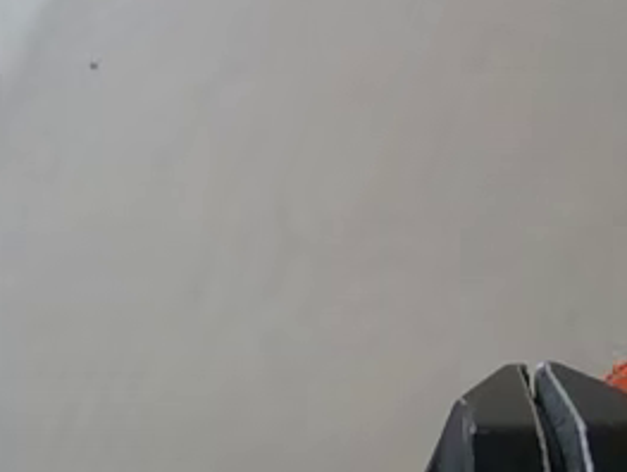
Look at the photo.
How far away does the point at column 113, row 311 sit from the point where this was shot?
A) 77 millimetres B) 120 millimetres C) 292 millimetres D) 187 millimetres
Answer: B) 120 millimetres
What is the distance between the camera and the point at column 387, row 67?
A) 87 millimetres B) 130 millimetres
Answer: B) 130 millimetres
I want to know how far the point at column 349, row 127 is from the camera.
A) 614 millimetres B) 214 millimetres C) 126 millimetres D) 362 millimetres
Answer: C) 126 millimetres
Looking at this photo, what's the depth of the point at column 601, row 39?
A) 71 millimetres B) 215 millimetres C) 123 millimetres
Answer: C) 123 millimetres
Does the point at column 458, row 3 fall at a range of less than 90 millimetres from the camera?
A) Yes B) No
Answer: B) No
depth of the point at column 208, row 289
A) 217 millimetres B) 118 millimetres
Answer: B) 118 millimetres
